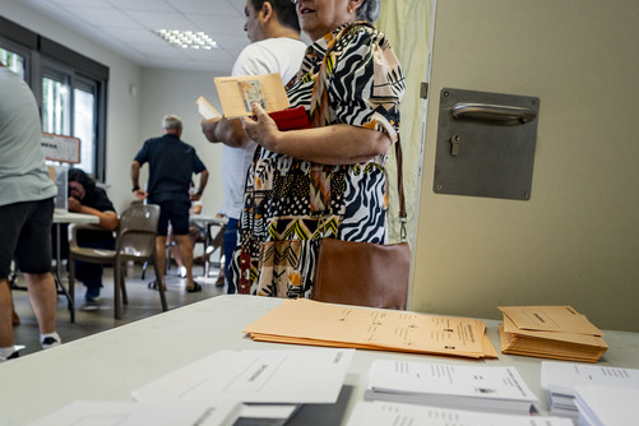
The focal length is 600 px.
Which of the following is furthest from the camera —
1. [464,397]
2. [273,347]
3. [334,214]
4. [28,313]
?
[28,313]

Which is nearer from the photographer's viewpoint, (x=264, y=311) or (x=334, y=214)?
(x=264, y=311)

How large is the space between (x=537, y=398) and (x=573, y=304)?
708 millimetres

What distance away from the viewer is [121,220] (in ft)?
15.5

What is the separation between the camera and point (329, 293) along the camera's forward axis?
1353 millimetres

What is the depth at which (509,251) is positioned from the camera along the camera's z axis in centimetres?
133

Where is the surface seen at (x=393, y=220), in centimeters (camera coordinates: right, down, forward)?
(45, 5, 356)

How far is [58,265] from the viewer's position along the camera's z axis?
4.41m

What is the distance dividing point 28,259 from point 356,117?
2084mm

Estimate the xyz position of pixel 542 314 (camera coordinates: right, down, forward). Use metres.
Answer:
(0.43, 0.19, 1.09)

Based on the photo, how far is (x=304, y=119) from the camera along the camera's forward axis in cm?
146

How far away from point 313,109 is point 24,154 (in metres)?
1.71

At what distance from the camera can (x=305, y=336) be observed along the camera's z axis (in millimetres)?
950

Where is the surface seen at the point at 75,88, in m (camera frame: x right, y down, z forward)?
(-2.94, -1.47, 8.14)

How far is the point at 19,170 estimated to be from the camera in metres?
2.72

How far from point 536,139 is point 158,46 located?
7.65m

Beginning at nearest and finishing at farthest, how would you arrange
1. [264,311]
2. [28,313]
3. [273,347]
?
[273,347] < [264,311] < [28,313]

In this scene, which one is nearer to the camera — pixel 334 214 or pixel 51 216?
pixel 334 214

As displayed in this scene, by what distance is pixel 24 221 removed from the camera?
2808 millimetres

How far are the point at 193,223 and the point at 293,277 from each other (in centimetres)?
509

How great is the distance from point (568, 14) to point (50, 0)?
657 centimetres

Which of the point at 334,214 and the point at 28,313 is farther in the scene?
the point at 28,313

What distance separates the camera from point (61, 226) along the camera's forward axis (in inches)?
202
